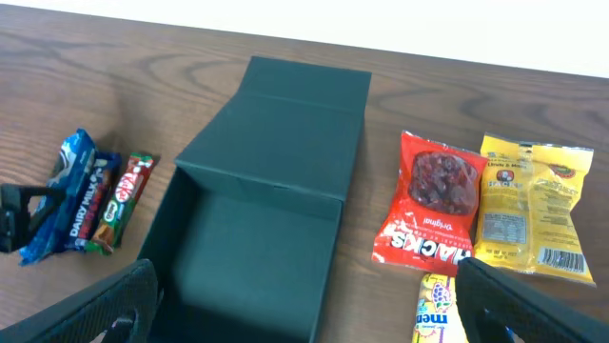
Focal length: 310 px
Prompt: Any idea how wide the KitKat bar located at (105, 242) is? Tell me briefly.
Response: Somewhere near 2.9 cm.

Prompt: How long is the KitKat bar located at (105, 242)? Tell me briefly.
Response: Approximately 13.7 cm.

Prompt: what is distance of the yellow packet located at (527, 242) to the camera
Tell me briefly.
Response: Depth: 33.3 cm.

